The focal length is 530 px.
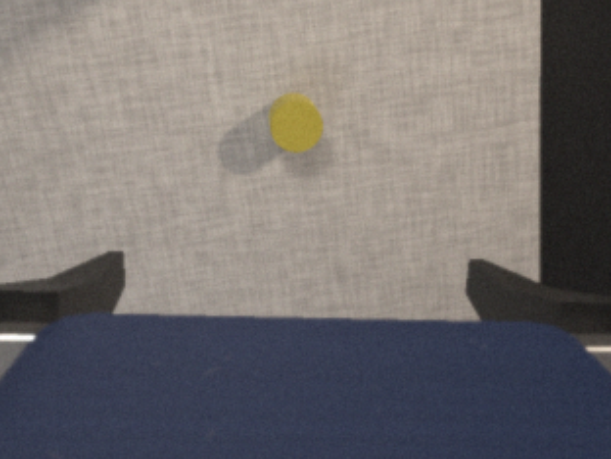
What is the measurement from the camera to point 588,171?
5.077 ft

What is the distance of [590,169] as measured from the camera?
60.85 inches

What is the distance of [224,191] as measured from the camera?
52.1 cm

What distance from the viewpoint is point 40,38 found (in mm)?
446

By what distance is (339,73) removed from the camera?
1.594 feet

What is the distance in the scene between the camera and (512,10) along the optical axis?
47.9cm

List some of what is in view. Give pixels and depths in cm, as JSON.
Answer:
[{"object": "cylinder", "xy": [294, 122], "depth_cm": 45.4}]

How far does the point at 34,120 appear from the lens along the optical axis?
1.556 ft

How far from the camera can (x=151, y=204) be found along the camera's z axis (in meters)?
0.52
